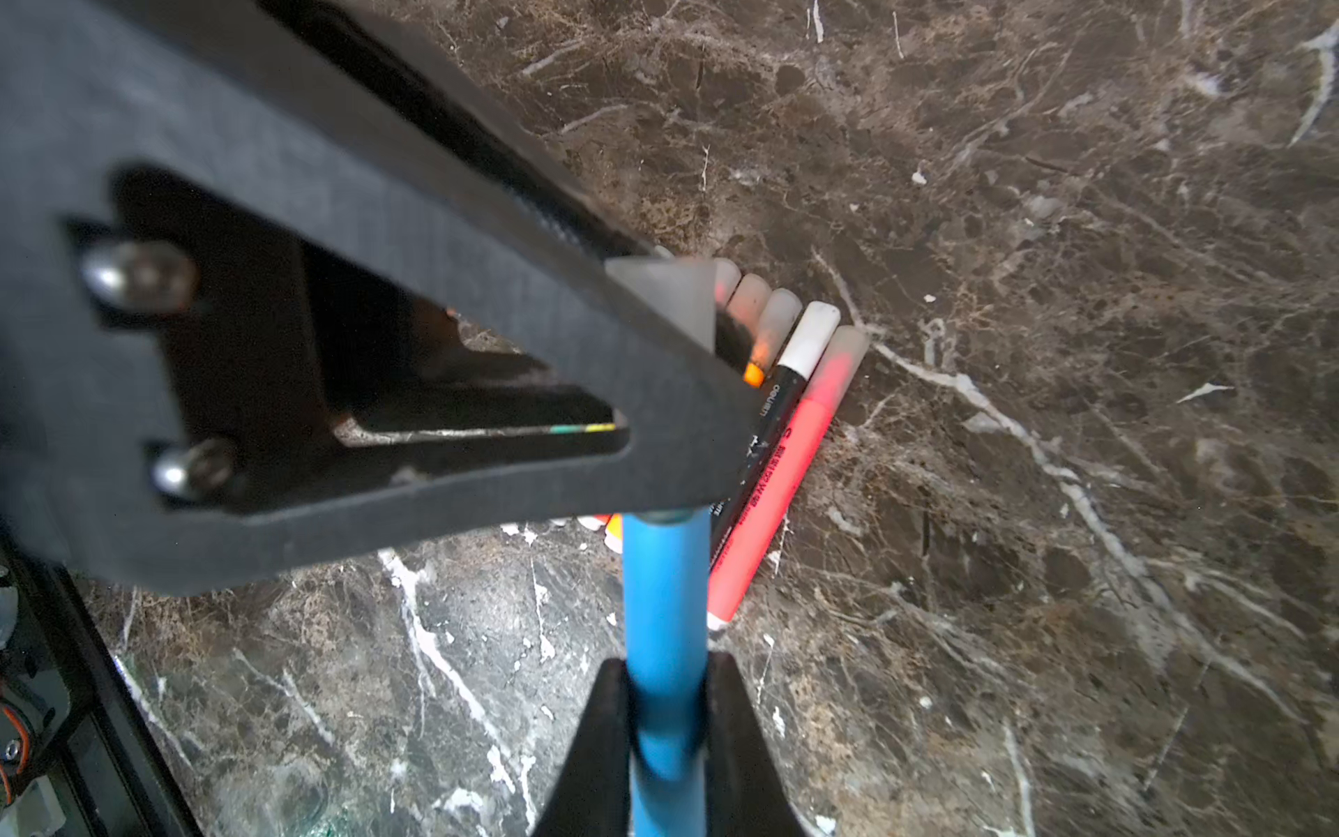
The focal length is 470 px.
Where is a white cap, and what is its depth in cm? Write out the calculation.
Position in the image: (820, 318)
Endpoints: (793, 369), (828, 304)
Apparent size = √((828 - 793)² + (369 - 304)²) = 74 px
Physical size ≈ 3.1 cm
Distance from the camera = focal length · physical size / apparent size = 470 · 3.1 / 74 = 19.7 cm
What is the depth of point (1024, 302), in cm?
20.1
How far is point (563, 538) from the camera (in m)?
0.227
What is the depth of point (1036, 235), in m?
0.205
